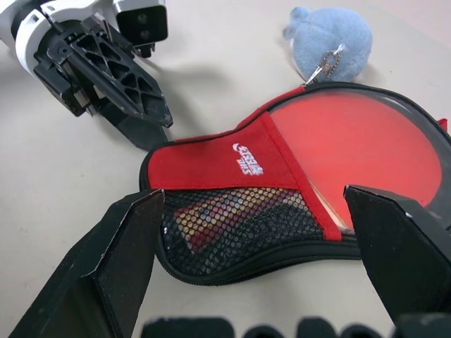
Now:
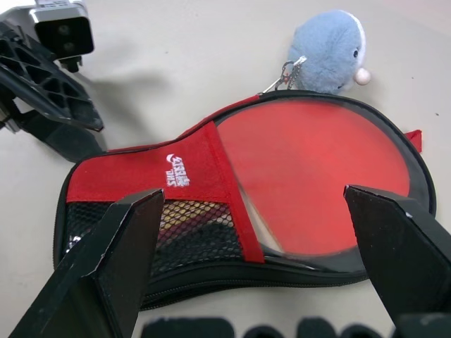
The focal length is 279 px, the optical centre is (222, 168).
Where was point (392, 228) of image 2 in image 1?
on the gripper
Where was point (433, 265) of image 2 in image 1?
on the gripper
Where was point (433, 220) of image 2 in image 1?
on the gripper
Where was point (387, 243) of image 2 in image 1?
on the gripper
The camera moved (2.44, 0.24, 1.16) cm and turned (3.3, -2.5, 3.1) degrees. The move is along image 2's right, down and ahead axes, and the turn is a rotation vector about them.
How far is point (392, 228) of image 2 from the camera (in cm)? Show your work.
Match in image 1: it moves with the camera, so can't triangulate
Depth ≈ 7.4 cm
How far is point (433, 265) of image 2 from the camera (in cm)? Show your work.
Match in image 1: it moves with the camera, so can't triangulate
Depth ≈ 6.1 cm
